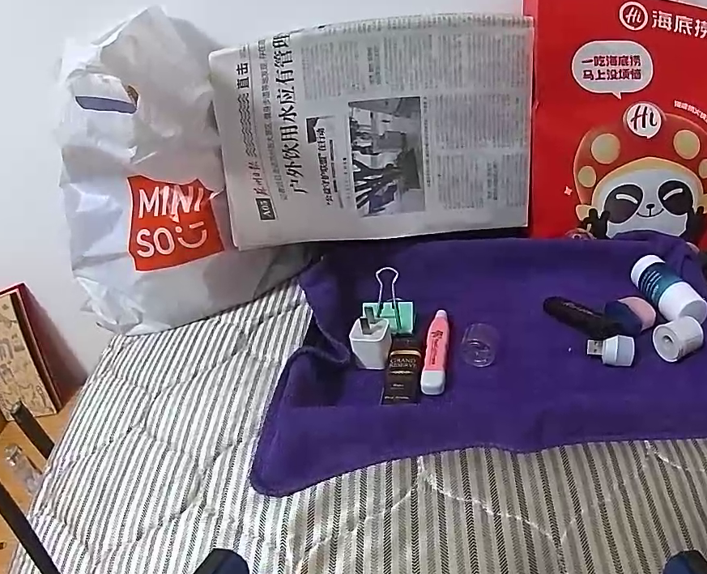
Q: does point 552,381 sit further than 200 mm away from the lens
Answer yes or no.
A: yes
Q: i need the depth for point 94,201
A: 412 mm
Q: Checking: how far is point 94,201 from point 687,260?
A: 539 mm
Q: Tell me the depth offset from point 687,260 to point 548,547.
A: -155 mm
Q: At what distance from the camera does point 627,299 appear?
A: 362 mm
